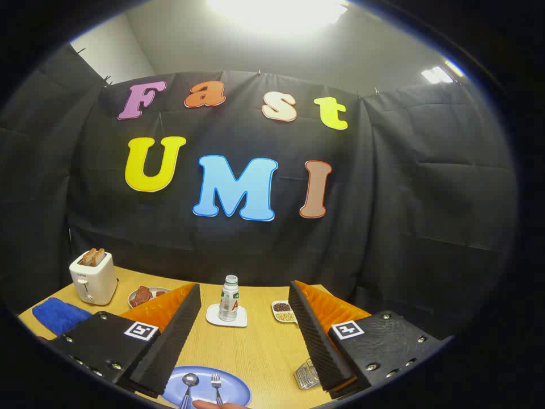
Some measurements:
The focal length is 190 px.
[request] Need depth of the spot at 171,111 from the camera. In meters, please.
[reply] 0.638 meters.
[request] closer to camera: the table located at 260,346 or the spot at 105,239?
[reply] The table located at 260,346.
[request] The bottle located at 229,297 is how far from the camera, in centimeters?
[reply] 45.3 centimeters.
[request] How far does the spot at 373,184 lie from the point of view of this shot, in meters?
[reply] 0.839 meters.
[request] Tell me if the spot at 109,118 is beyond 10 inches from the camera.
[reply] Yep.
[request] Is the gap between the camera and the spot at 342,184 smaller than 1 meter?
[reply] Yep.
